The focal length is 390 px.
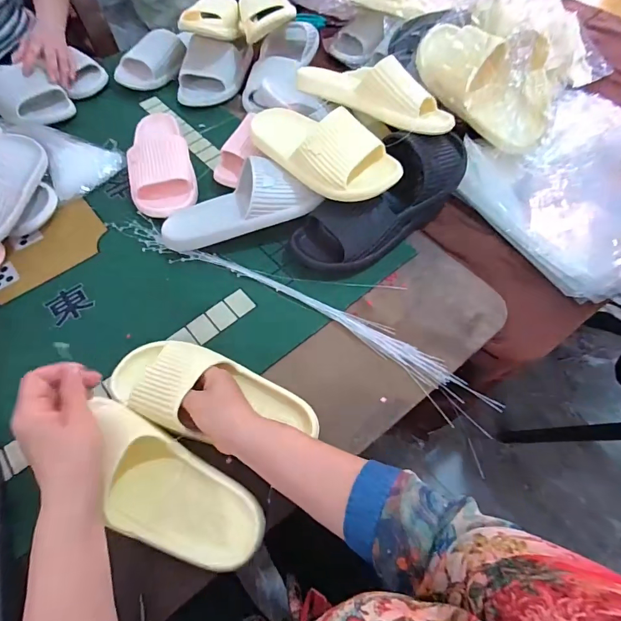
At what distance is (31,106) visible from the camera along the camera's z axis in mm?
752

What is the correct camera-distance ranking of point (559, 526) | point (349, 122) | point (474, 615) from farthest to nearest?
point (559, 526) > point (349, 122) > point (474, 615)

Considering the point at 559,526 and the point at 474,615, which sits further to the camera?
the point at 559,526

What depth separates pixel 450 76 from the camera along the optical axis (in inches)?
26.17

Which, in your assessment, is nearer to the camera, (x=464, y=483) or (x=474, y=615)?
(x=474, y=615)

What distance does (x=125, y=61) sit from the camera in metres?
0.824

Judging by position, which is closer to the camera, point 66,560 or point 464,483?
point 66,560

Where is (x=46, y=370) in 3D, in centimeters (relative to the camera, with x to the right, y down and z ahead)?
(-23.5, 5.4, 34.1)

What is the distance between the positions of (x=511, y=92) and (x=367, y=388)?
536 mm

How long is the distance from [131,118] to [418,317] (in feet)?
2.439

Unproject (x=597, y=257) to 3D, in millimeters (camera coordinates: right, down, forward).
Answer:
(387, -71, 542)

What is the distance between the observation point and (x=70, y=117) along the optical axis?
0.785m

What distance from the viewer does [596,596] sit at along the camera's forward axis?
194mm

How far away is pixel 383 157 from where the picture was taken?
20.86 inches

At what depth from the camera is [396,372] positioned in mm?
475

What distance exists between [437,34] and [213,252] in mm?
558

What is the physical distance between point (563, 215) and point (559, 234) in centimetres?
4.1

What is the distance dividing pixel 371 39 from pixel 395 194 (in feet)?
1.833

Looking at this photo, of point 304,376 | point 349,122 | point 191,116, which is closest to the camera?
point 304,376

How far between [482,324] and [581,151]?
0.453 meters

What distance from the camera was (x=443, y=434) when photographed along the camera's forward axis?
92.3 centimetres

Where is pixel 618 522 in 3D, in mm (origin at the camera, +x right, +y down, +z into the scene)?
(665, 459, 865)

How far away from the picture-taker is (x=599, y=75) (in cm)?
85.9
